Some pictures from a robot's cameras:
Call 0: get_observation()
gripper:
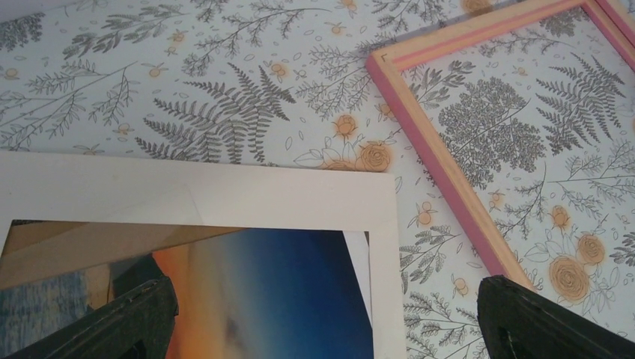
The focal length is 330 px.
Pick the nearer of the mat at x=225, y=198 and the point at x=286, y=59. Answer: mat at x=225, y=198
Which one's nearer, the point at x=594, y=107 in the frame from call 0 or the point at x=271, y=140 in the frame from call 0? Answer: point at x=271, y=140 in the frame from call 0
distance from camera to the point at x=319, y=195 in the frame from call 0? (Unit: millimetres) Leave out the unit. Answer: 265
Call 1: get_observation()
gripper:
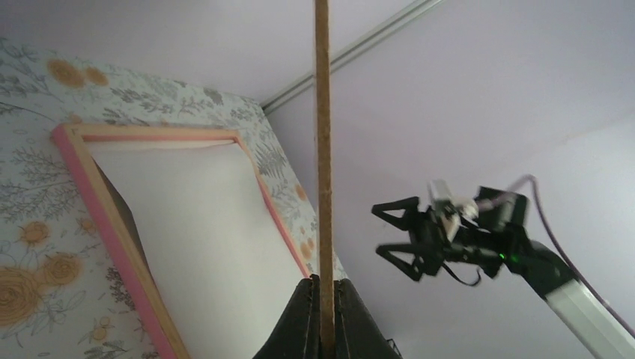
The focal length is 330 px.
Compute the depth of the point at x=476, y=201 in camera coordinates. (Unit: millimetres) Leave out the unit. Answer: 502
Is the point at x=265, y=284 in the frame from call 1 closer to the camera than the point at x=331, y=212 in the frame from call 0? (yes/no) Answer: No.
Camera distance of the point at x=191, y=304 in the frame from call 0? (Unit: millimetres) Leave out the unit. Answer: 225
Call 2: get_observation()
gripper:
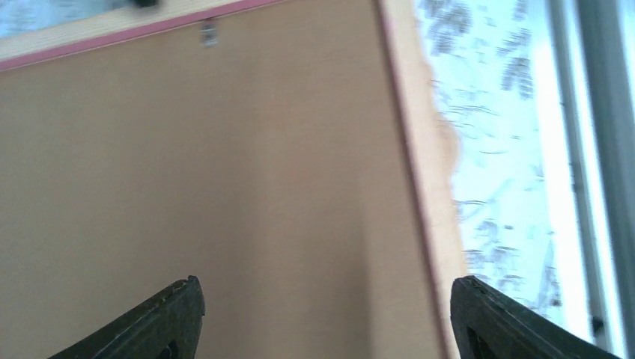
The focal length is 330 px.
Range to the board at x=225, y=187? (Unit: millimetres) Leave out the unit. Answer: 191
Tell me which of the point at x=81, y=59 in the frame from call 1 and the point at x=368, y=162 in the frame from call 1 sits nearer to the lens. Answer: point at x=81, y=59 in the frame from call 1
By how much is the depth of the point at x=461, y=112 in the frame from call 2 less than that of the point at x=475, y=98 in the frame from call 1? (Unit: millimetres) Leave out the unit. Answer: 573
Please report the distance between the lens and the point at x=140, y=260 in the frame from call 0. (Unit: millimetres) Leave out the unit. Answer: 228
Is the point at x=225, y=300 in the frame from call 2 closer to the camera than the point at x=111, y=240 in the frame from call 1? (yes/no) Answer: Yes.
